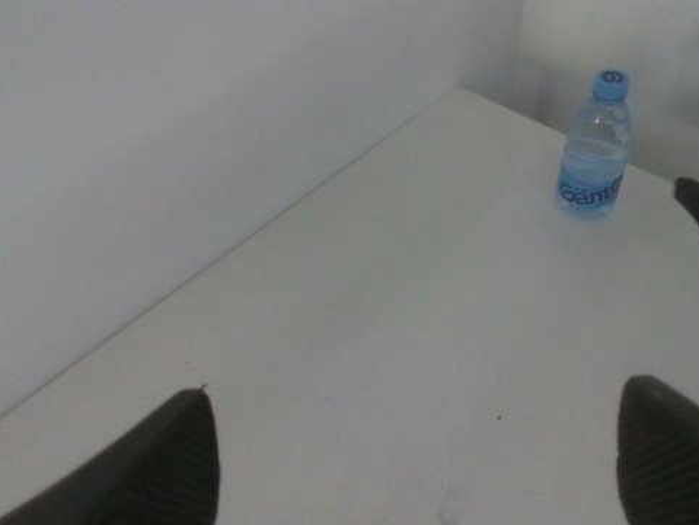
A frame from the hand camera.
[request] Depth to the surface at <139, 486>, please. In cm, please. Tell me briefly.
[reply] Looks like 9.0 cm.
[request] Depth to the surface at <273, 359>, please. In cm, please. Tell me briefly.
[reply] Looks like 64.2 cm.
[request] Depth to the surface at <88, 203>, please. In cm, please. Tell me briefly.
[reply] Looks like 57.8 cm.
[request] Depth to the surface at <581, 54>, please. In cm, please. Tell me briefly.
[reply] Looks like 91.1 cm.
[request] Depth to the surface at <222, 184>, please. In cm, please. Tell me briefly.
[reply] Looks like 67.6 cm.
